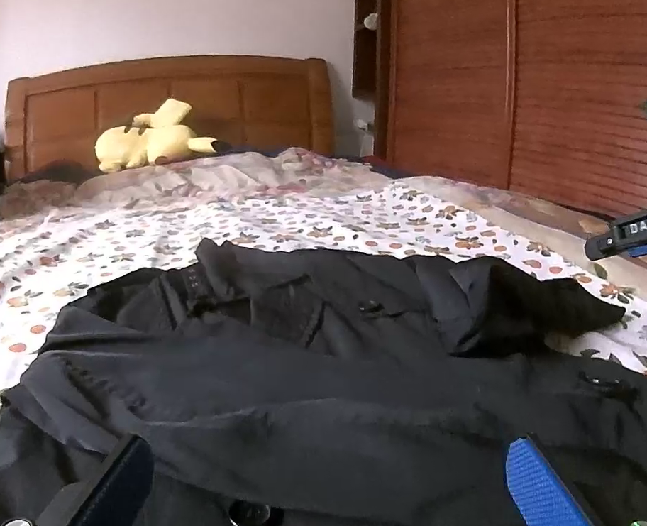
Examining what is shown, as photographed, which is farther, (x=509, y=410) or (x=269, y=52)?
(x=269, y=52)

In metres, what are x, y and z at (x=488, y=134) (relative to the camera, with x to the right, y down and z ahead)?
(0.501, -0.406, 1.238)

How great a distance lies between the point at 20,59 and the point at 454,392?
215.1 centimetres

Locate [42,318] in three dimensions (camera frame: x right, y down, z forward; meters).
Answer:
(-0.333, 0.056, 0.439)

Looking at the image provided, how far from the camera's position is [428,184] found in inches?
41.42

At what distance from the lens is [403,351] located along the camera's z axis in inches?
14.49

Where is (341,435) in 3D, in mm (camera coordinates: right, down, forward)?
(10, 99, 237)

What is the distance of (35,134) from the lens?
1516mm

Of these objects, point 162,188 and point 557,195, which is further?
point 162,188

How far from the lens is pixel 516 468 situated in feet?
0.327

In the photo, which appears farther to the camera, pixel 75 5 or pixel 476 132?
pixel 75 5

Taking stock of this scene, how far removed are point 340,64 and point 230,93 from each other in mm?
621

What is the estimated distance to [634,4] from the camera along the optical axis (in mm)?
680

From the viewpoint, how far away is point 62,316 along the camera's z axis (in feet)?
1.299

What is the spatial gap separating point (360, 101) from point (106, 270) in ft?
6.133

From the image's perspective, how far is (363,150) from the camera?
7.312 ft

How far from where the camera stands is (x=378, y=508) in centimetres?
18.7

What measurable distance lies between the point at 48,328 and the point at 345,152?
6.440 feet

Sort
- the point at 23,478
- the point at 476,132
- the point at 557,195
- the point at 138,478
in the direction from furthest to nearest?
the point at 476,132
the point at 557,195
the point at 23,478
the point at 138,478

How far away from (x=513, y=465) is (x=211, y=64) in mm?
2028

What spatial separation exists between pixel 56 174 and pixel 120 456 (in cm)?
170.9

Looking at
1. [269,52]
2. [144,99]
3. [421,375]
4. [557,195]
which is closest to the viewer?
[421,375]

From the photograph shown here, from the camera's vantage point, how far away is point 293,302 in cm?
46.3
